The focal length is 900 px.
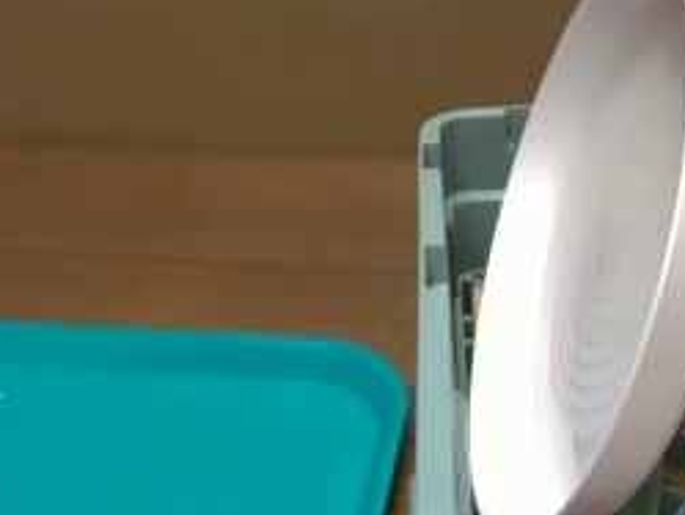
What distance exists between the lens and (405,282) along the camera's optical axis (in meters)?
0.49

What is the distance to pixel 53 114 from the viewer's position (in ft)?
2.32

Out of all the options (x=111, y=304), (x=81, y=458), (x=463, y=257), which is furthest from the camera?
(x=111, y=304)

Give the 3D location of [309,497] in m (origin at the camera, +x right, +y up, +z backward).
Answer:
(-0.012, -0.092, -0.349)

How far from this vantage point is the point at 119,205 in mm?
603

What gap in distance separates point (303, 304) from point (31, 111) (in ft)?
1.16

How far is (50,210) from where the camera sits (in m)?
0.60

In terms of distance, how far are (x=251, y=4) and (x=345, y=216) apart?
0.551ft

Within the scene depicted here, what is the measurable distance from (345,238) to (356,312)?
0.08 m

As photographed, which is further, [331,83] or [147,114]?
[147,114]

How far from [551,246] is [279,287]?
0.20 meters

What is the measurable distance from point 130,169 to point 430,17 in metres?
0.24

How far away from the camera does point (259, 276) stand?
1.659 feet

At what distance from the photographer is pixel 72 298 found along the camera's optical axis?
0.50 m

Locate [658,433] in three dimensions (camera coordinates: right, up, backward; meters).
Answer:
(0.069, -0.038, -0.192)

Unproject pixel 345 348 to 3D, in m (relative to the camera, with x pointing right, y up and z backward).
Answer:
(0.002, -0.041, -0.408)

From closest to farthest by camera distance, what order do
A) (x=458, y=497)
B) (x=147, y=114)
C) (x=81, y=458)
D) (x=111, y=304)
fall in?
(x=458, y=497)
(x=81, y=458)
(x=111, y=304)
(x=147, y=114)

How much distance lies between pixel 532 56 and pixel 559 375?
0.34m

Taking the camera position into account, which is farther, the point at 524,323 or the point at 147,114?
the point at 147,114

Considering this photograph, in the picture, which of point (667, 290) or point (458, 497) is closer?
point (667, 290)

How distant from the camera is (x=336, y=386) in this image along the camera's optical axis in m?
0.41

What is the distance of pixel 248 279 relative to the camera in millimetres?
503

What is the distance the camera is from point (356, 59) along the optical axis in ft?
2.00
